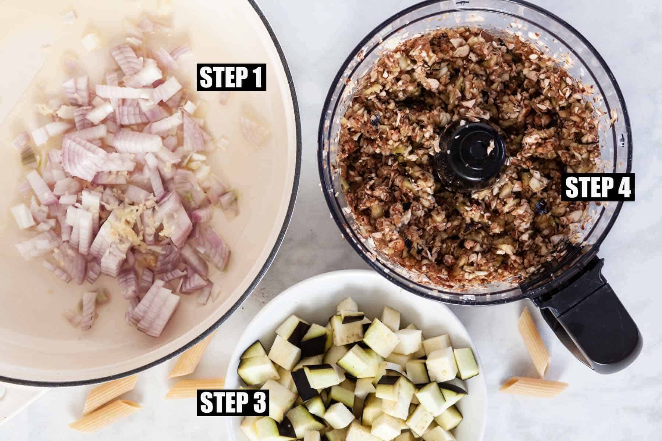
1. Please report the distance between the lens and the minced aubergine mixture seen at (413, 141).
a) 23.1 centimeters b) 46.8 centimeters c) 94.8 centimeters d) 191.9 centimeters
b
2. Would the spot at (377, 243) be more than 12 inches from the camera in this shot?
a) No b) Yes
b
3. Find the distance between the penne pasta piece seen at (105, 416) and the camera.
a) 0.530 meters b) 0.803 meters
a
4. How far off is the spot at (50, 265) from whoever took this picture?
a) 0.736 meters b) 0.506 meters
b
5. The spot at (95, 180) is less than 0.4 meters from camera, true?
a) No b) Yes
a
